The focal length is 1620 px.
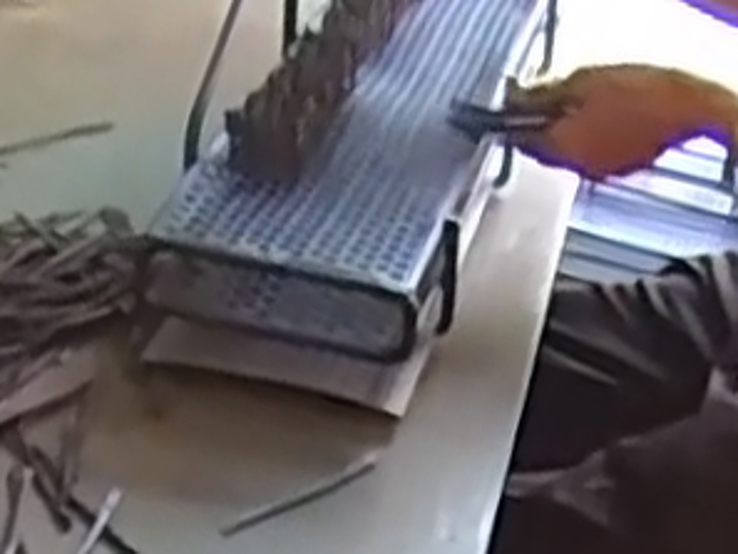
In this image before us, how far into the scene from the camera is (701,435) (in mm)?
945

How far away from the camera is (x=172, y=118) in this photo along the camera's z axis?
46.25 inches

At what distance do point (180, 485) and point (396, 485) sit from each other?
108mm

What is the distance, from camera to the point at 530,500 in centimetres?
95.6

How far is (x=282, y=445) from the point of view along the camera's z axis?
836 millimetres

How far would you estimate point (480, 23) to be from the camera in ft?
4.639

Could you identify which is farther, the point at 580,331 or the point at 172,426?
the point at 580,331

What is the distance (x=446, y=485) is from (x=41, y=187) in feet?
1.417

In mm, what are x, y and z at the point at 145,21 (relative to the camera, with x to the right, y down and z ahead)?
(-179, -205, 1279)

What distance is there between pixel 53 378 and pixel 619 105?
369mm

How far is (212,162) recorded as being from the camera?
912 millimetres

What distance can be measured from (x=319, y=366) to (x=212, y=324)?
6.1 cm

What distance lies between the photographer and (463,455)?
0.842 meters

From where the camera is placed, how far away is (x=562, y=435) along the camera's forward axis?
115.9cm

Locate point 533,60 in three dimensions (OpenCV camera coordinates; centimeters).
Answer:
(13.8, -18.4, 139.4)

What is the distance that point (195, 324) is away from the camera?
0.865m

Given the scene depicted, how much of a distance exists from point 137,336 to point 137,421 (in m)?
0.069

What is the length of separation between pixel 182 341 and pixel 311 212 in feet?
0.376

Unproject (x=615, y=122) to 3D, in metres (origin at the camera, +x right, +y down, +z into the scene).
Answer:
(0.143, -0.091, 0.970)

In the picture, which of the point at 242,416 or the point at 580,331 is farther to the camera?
the point at 580,331
